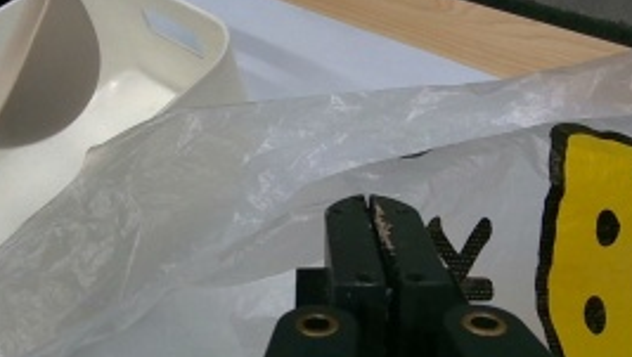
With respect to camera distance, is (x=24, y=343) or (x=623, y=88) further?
(x=623, y=88)

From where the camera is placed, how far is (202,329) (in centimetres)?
28.2

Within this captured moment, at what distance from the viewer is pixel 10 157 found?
1.334ft

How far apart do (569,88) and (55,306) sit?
299 millimetres

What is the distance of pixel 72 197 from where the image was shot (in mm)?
240

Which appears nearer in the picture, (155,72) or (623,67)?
(623,67)

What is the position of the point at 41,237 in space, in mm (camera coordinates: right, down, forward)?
(-126, 27, 235)

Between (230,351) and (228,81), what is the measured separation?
14.8cm

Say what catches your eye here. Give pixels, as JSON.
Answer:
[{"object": "film", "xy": [289, 164]}]

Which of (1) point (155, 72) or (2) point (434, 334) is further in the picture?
(1) point (155, 72)

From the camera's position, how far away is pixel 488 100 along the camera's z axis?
11.43 inches

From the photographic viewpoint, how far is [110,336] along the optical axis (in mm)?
289

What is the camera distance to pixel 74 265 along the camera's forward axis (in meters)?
0.243

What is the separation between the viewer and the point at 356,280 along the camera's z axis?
78 millimetres

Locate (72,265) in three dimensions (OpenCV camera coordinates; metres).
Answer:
(-0.116, 0.042, 0.243)

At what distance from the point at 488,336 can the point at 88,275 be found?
22.5 centimetres

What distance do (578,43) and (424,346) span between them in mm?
398

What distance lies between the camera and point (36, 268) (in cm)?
23.6
